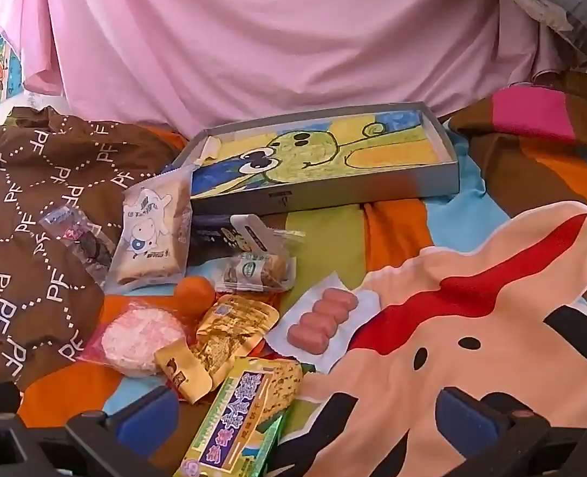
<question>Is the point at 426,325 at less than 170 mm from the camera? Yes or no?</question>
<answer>No.</answer>
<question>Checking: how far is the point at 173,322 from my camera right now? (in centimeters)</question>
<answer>Approximately 32.8 cm.</answer>
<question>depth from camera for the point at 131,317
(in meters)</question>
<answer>Approximately 0.329 m.</answer>
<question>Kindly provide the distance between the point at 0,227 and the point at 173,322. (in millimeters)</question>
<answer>Approximately 313 mm.</answer>
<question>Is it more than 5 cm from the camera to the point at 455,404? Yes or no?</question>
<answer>Yes.</answer>
